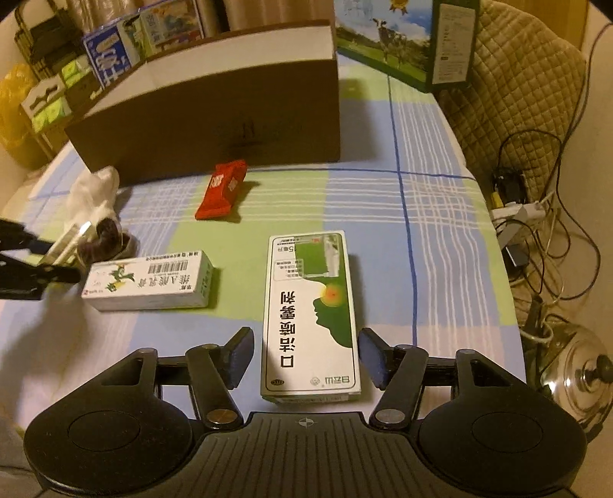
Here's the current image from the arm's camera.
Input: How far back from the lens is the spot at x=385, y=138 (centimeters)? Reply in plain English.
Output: In camera coordinates, the spot at x=385, y=138 has a depth of 31.7 centimeters.
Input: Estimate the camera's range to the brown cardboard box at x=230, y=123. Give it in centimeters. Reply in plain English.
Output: From the lens, the brown cardboard box at x=230, y=123 is about 25.6 centimeters away.
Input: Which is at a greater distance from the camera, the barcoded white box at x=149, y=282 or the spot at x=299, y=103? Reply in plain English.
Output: Comparing the barcoded white box at x=149, y=282 with the spot at x=299, y=103, the object at greater depth is the spot at x=299, y=103.
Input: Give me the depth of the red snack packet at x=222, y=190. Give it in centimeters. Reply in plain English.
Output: The red snack packet at x=222, y=190 appears at a camera distance of 25.7 centimeters.
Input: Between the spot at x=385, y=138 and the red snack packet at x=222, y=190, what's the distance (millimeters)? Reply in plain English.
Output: In the real scene, the spot at x=385, y=138 and the red snack packet at x=222, y=190 are separated by 204 millimeters, point to point.
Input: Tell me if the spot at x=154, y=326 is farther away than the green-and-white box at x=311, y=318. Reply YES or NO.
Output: YES
